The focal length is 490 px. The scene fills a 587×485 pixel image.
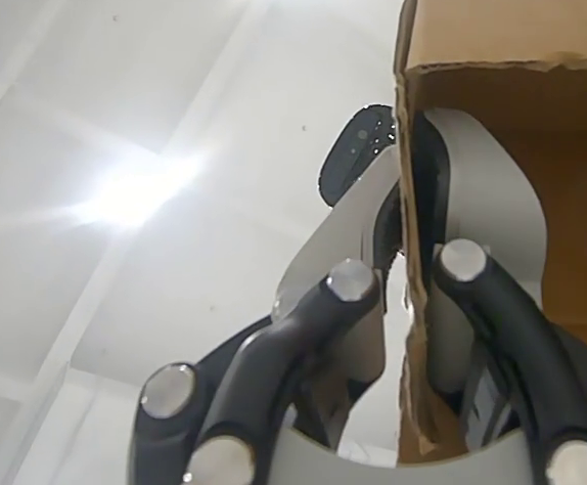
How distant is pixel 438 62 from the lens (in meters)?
0.08

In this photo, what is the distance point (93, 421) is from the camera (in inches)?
192.15

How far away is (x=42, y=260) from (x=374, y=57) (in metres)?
3.08

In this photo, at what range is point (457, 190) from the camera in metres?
0.09

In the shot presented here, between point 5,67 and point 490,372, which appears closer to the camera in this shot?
point 490,372

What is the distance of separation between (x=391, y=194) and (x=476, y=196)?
0.02m

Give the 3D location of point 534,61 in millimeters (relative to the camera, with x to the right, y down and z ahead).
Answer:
(43, -31, 76)

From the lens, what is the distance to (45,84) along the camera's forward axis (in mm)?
3796

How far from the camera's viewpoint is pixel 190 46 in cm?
372.0

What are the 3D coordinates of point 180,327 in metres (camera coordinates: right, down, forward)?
(-0.886, 0.700, 4.545)

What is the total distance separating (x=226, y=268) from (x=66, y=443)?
7.037 ft

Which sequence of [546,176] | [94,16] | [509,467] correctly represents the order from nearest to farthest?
[509,467] < [546,176] < [94,16]

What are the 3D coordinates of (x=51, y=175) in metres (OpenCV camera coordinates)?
(-1.801, -0.517, 4.035)

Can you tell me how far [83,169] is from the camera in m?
4.03

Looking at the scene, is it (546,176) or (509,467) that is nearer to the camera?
(509,467)

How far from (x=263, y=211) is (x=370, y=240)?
13.397ft

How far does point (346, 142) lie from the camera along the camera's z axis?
1.998 ft

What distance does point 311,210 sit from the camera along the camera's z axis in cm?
413.6

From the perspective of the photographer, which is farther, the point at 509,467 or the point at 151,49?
the point at 151,49

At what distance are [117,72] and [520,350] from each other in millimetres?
4153

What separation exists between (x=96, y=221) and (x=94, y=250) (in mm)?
238

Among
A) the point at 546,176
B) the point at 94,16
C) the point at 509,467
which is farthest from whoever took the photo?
the point at 94,16

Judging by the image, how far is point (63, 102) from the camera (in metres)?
3.85
